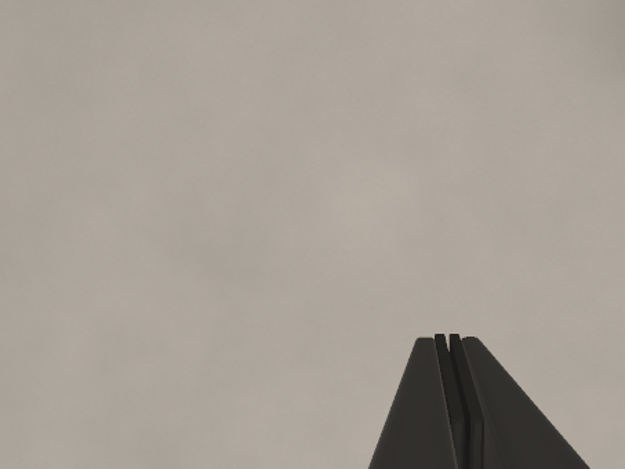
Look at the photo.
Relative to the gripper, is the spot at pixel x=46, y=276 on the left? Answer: yes
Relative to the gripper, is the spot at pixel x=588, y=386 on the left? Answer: no
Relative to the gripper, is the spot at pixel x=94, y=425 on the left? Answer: yes
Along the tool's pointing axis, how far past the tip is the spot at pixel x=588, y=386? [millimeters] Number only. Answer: 107
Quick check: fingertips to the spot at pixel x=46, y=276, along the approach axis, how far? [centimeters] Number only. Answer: 12.1
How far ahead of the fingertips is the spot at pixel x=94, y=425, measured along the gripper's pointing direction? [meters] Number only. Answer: 0.121
